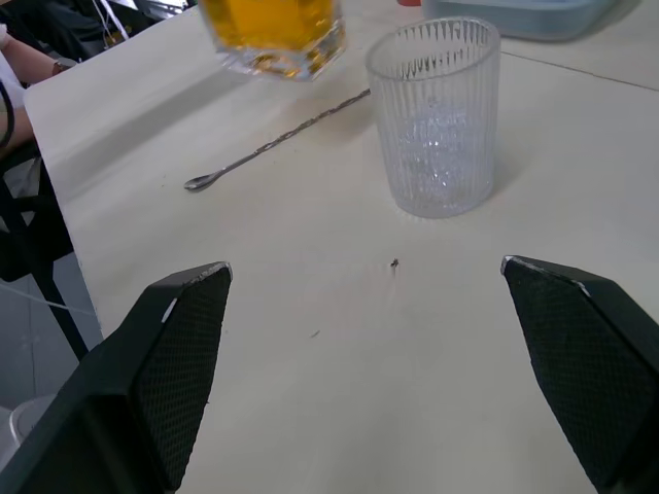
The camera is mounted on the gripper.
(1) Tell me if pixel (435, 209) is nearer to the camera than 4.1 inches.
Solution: No
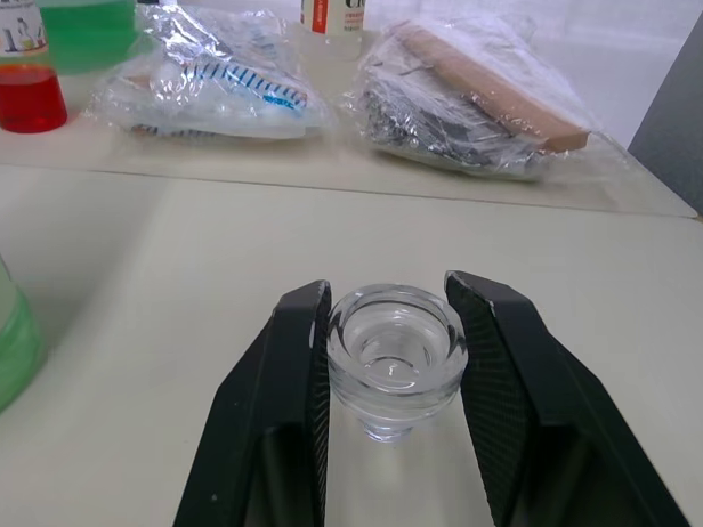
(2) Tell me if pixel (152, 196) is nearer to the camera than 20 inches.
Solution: Yes
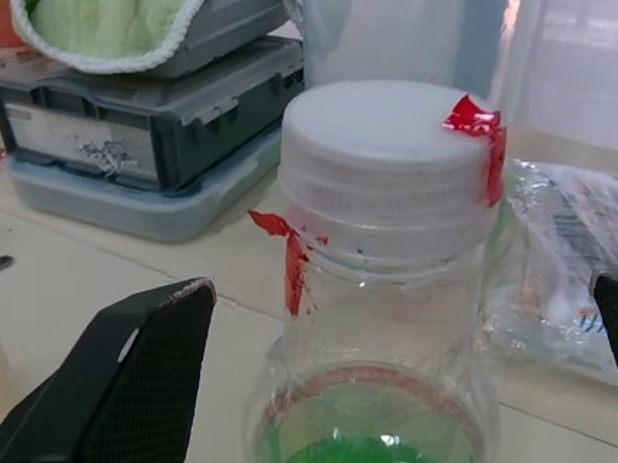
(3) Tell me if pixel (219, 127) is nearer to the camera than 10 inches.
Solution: No
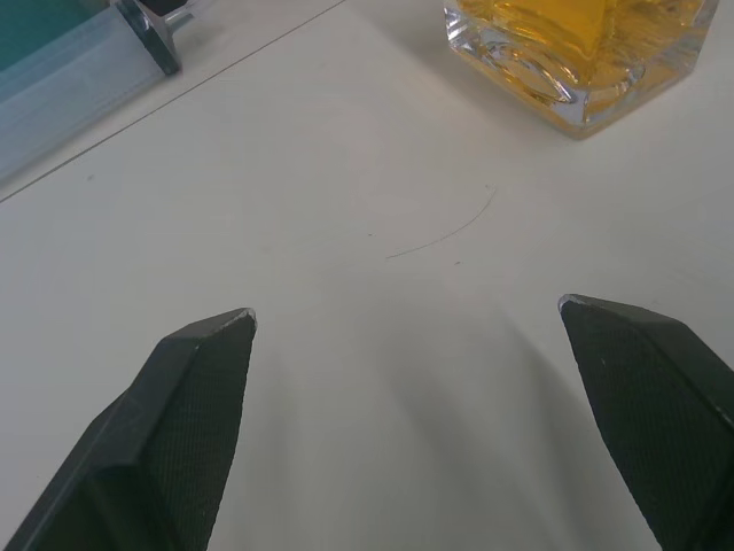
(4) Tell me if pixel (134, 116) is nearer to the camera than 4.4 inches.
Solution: No
